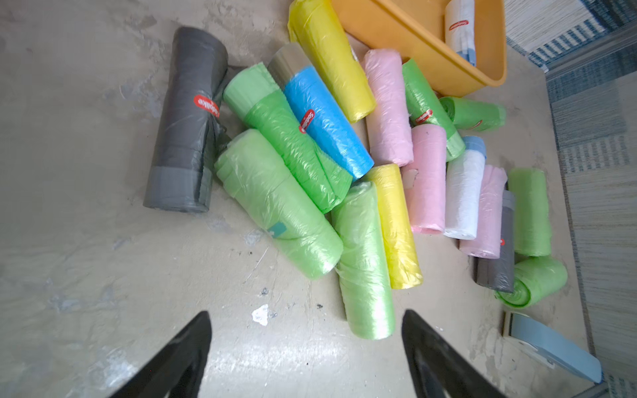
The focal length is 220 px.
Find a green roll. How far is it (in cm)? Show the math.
Location: (253, 173)
Edge pixels: (228, 144), (333, 267)
Apparent size = √((333 − 228)² + (267 − 144)²) = 162 px
Physical size ≈ 13.3 cm
Distance from the camera = focal length × physical size / apparent size = 220 × 13.3 / 162 = 18.1 cm
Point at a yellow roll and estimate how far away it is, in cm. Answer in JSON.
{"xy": [405, 277], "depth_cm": 23.8}
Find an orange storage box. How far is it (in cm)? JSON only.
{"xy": [403, 25], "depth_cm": 26.4}
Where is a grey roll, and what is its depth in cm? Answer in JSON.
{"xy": [494, 271], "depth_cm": 32.3}
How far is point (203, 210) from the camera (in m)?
0.177
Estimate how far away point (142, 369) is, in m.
0.065
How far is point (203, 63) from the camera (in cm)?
18.4
